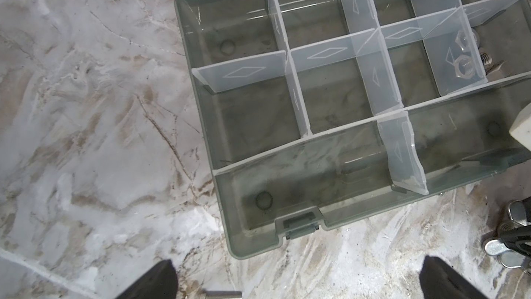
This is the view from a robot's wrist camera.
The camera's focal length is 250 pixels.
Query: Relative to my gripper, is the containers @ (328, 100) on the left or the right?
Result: right
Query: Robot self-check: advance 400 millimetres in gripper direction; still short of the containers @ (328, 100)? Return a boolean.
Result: false
